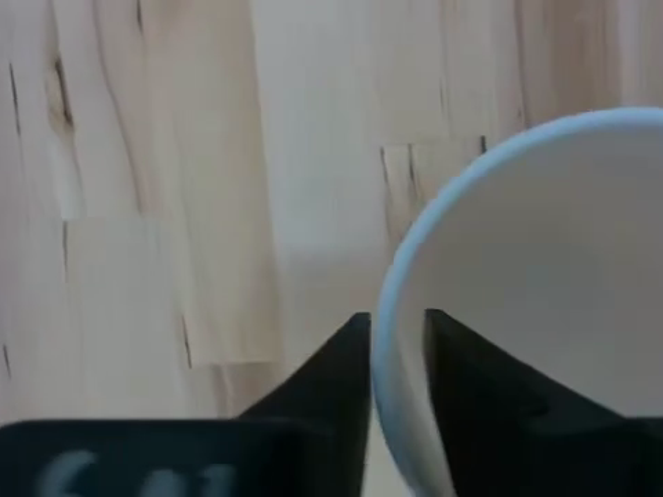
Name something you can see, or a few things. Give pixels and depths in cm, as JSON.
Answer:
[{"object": "mug", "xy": [598, 262], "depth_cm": 14.1}]

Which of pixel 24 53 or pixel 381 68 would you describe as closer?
pixel 381 68

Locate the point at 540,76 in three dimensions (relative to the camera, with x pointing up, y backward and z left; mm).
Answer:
(61, -156, -75)

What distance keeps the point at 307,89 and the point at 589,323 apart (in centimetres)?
13.1

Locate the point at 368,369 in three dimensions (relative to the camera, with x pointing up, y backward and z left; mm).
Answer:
(-22, -80, -7)

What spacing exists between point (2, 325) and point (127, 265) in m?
0.062

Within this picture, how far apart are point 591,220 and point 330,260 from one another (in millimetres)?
89

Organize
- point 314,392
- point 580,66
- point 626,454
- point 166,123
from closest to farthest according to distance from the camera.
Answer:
point 626,454, point 314,392, point 580,66, point 166,123

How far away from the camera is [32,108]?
0.611 ft

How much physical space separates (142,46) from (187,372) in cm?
12.9

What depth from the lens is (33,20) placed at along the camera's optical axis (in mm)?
185

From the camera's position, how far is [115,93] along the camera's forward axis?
0.181m

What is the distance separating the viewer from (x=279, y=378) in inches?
6.88

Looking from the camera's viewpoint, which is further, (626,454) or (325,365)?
(325,365)

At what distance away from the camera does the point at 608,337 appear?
0.146 meters

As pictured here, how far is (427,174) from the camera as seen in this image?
0.163 m

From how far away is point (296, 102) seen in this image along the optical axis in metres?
0.170

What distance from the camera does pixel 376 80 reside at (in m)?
0.165
